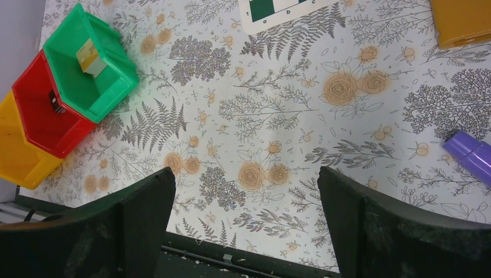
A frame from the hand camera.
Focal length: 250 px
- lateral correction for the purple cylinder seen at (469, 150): Right
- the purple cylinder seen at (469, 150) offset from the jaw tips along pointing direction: 7.1 cm
